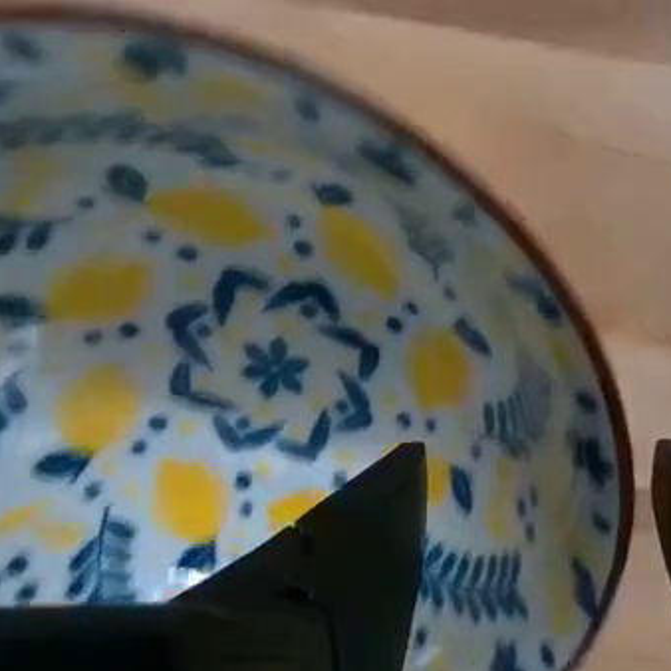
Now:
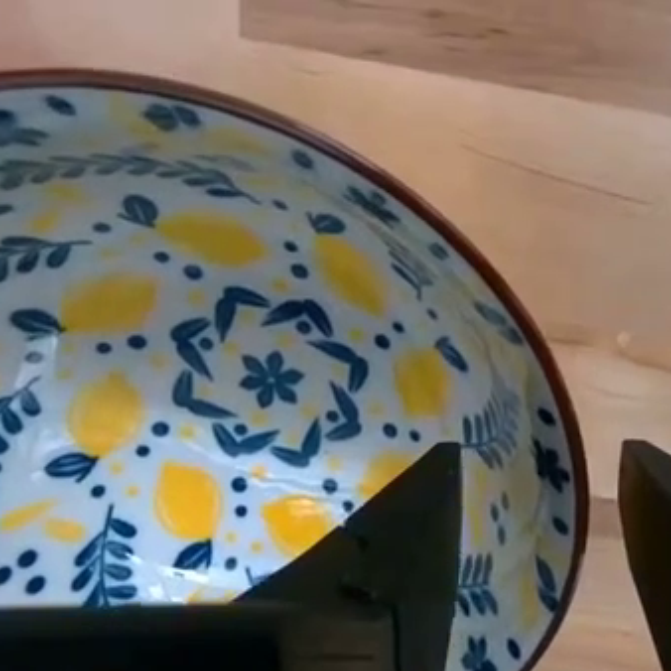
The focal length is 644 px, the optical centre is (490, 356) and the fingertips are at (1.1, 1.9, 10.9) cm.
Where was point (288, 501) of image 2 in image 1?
[297, 497]
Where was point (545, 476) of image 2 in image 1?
[583, 467]
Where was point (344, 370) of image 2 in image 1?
[354, 356]
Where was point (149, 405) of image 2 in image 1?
[144, 399]
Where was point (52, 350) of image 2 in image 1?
[35, 341]
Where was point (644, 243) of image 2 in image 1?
out of view
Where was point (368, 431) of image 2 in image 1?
[380, 422]
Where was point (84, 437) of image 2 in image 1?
[74, 435]
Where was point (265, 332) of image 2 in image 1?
[267, 317]
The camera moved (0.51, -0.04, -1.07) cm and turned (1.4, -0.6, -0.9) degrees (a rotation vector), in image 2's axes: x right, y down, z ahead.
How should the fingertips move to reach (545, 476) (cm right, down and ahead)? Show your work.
Match in image 1: (583, 467)
Lens distortion: small
With the camera's turn undone = (583, 467) rotated by (-1.4, 0.6, 0.9) degrees = (588, 485)
Parallax in x = 588 − 545 = 43 px
Pixels from centre = 588 − 490 = 98 px
Depth = (focal length × move right − pixels from centre × move ahead) ÷ parallax = (644 × 0.51 − 98 × (-1.07)) ÷ 43 = (328.44 − (-104.86)) ÷ 43 = 433.3 ÷ 43 = 10.1 cm
Right of the camera = (x − centre x) × depth ÷ focal length = (545 − 490) × 10.1 ÷ 644 = 0.9 cm
Down from the camera = (y − centre y) × depth ÷ focal length = (476 − 356) × 10.1 ÷ 644 = 1.9 cm
Offset = (right, down, depth) − fingertips = (0.9, 1.9, 10.1) − (1.1, 1.9, 10.9) = (-0.2, 0.0, -0.8) cm
Is that point where the fingertips would close? yes
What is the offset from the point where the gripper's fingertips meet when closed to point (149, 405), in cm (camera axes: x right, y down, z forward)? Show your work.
Match in image 1: (144, 399)
Lens distortion: small
With the camera's turn undone = (144, 399) rotated by (-1.4, 0.6, 0.9) degrees = (151, 409)
Parallax in y = 409 − 405 = 4 px, too small to triangulate
Depth by eye ≈ 13.2 cm
Right of the camera = (x − centre x) × depth ÷ focal length = (149 − 490) × 13.2 ÷ 644 = -7.0 cm
Down from the camera = (y − centre y) × depth ÷ focal length = (405 − 356) × 13.2 ÷ 644 = 1.0 cm
Offset = (right, down, depth) − fingertips = (-7.0, 1.0, 13.2) − (1.1, 1.9, 10.9) = (-8.1, -0.9, 2.3) cm
Is that point where the fingertips would close? no
